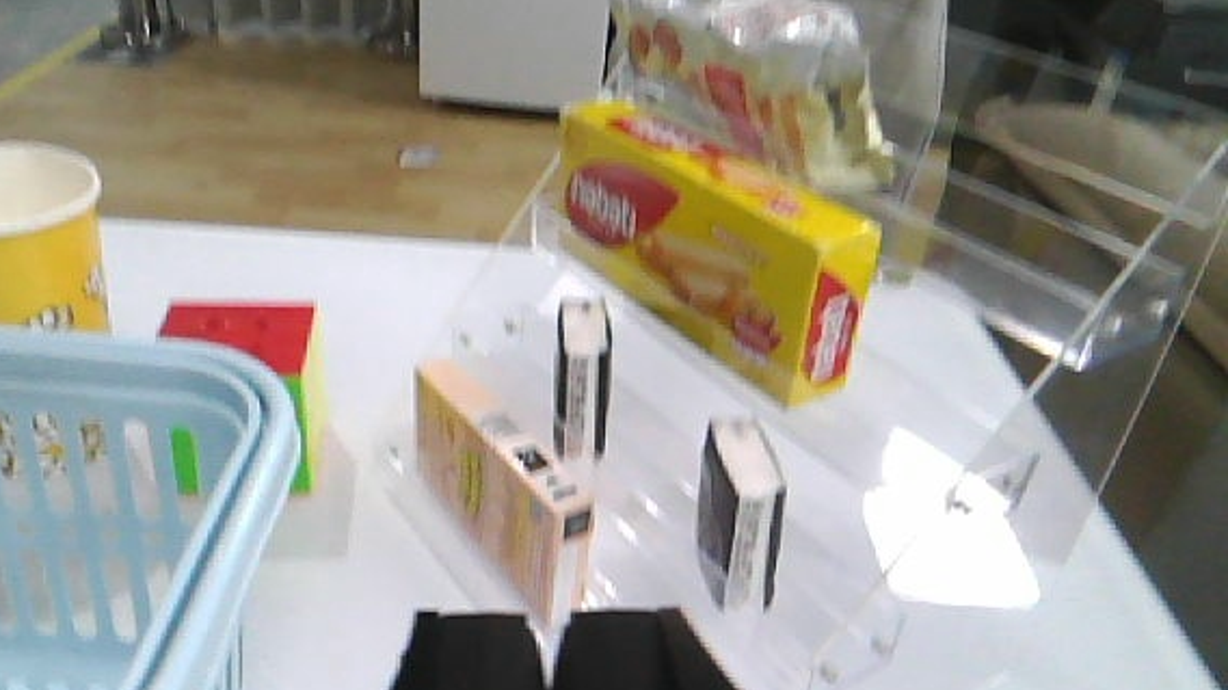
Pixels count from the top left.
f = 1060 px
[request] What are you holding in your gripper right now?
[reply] I don't appear to be holding anything.
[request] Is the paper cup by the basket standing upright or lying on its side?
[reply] It is standing upright.
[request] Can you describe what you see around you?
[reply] I see a white table with a clear stepped display rack holding a yellow box, a peach-coloured box, two small dark-and-white boxes and a shiny packet. To the left are a light blue basket, a colourful cube and a yellow paper cup. Behind the table there is a wood-look floor.
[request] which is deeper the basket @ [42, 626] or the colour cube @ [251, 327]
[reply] the colour cube
